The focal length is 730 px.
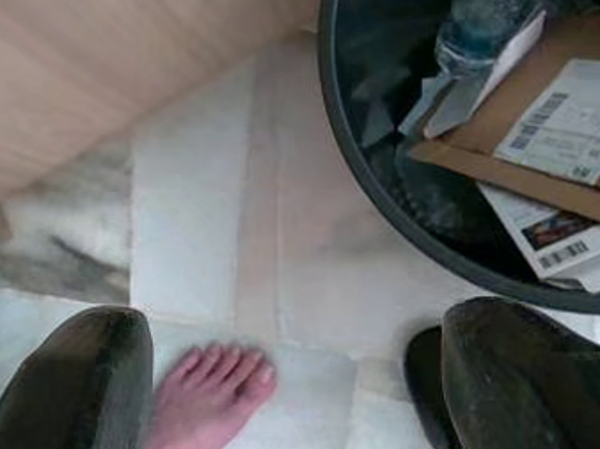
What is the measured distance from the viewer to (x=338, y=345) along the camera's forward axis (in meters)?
0.633

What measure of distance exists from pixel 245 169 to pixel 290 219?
0.064 m

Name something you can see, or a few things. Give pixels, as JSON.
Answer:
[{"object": "clear plastic bottle", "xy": [478, 6]}]

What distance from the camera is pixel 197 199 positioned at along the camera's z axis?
67.9 cm

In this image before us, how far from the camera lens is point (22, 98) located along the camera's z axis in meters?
0.459

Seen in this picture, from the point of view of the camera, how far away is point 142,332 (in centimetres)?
9.7

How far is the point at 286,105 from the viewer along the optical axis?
676mm

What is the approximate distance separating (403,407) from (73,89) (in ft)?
1.218

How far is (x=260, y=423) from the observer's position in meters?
0.632

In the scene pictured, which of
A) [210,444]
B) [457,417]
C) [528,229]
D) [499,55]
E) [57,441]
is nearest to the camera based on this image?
[57,441]

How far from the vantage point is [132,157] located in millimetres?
695

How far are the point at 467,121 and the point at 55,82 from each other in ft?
0.923

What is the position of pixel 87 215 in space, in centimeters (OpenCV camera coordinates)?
(-21.0, -0.9, 69.6)

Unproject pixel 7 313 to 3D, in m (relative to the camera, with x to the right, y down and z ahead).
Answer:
(-0.296, 0.090, 0.702)

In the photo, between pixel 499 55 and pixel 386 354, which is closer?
pixel 499 55

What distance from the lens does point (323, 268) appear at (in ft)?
2.122

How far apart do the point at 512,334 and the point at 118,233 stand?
0.636 m

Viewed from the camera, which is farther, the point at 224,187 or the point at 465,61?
the point at 224,187
